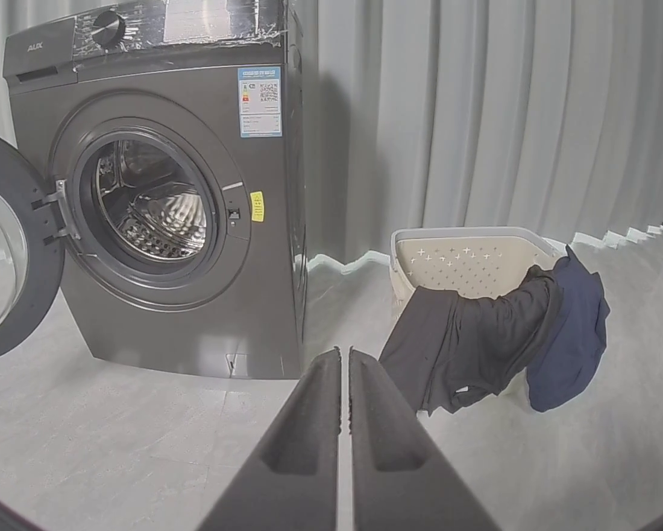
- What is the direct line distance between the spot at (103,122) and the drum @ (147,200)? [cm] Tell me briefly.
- 42.0 cm or so.
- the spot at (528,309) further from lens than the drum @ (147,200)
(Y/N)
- N
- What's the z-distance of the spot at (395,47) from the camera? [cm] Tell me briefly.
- Approximately 85.4 cm.
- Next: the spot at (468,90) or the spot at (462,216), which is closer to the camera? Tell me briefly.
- Going with the spot at (468,90).
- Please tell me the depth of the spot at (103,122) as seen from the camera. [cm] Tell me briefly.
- Approximately 44.9 cm.
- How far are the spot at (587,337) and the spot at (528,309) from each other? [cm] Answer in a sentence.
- It comes to 16.9 cm.
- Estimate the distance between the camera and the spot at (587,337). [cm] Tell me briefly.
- About 52.7 cm.
